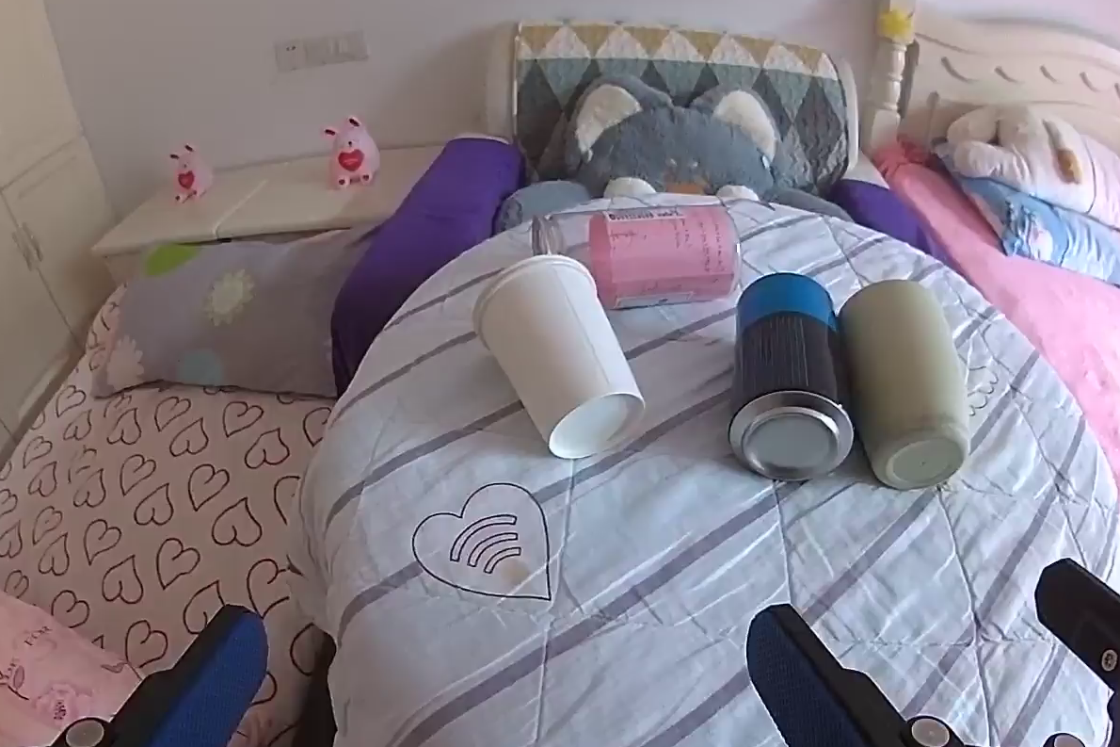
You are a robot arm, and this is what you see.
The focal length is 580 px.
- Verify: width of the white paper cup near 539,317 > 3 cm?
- yes
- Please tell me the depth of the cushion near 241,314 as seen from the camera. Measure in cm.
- roughly 97.7 cm
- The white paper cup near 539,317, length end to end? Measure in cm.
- roughly 10.7 cm
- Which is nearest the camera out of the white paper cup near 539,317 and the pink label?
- the white paper cup
